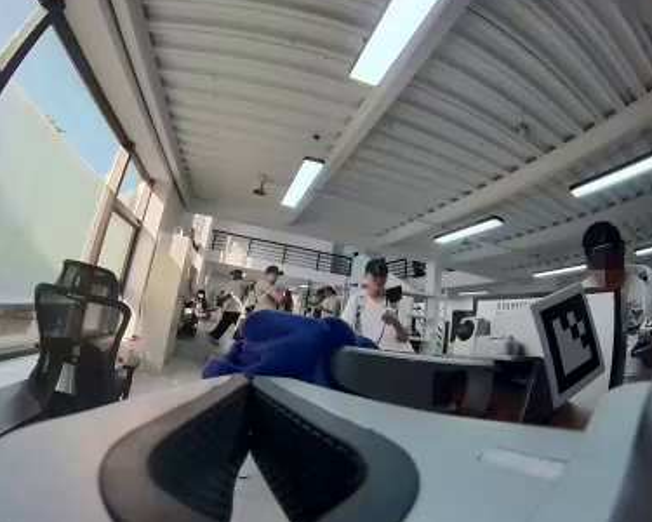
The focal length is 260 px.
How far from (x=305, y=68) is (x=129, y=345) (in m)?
3.24

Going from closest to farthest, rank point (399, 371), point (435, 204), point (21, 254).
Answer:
point (399, 371), point (21, 254), point (435, 204)

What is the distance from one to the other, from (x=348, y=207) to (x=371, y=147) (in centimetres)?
154.5

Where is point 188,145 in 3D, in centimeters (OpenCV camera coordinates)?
(-161.0, -144.3, 272.4)

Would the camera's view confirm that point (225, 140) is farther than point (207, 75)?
Yes

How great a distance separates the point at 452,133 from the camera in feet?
7.77

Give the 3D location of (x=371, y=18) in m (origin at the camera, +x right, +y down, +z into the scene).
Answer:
(0.394, -1.499, 1.345)

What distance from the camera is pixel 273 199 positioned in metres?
4.19

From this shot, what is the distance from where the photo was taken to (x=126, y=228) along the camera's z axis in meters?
2.51

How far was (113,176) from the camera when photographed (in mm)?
1984

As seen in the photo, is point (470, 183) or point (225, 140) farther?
point (470, 183)

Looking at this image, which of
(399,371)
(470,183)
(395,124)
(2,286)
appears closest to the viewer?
(399,371)

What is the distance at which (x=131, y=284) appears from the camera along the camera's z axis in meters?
2.64

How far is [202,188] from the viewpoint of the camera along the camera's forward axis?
3.85m

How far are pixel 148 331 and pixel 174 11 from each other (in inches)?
125.98

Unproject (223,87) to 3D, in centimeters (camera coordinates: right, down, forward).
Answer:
(-80.4, -152.0, 189.0)

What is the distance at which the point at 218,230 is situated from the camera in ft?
13.68

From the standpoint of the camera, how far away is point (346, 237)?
481.3 centimetres

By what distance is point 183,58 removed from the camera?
153.2cm

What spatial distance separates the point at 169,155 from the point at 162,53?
1383 millimetres

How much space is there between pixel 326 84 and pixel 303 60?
29.2 centimetres

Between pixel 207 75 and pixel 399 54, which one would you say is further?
pixel 207 75

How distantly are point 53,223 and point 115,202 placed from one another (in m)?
0.88
